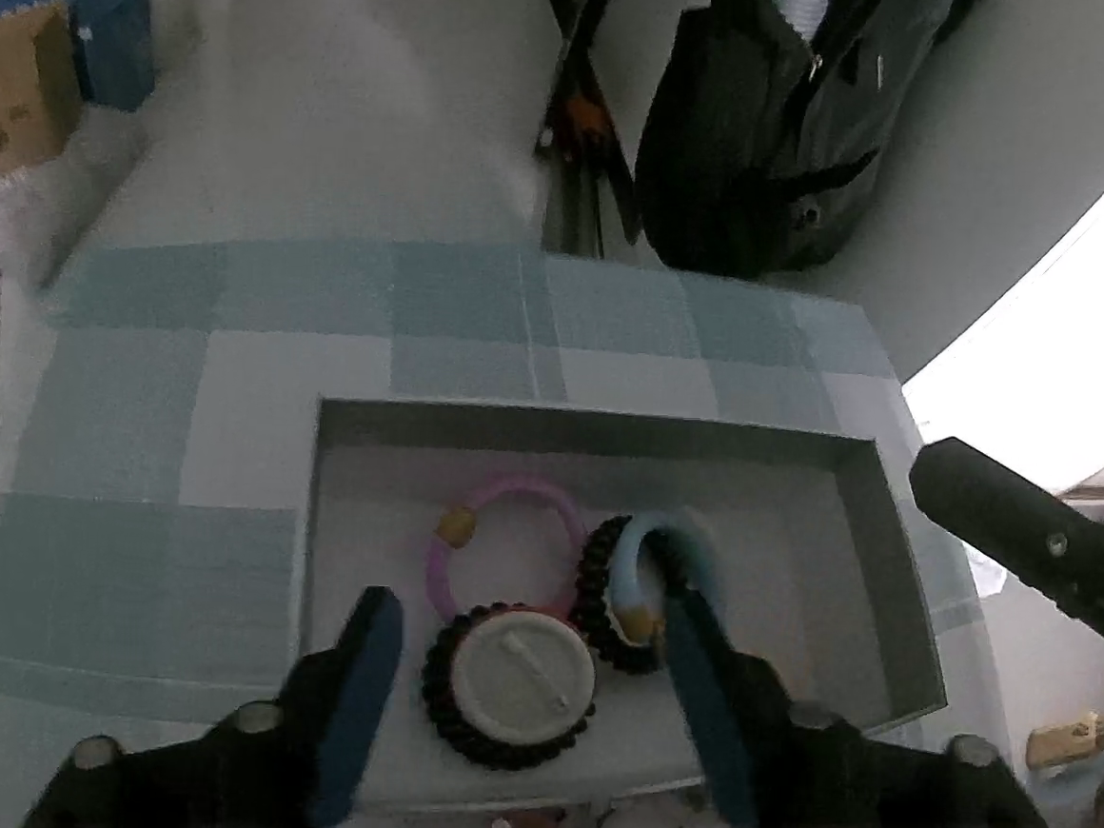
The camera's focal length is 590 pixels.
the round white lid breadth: 4cm
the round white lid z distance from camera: 16cm
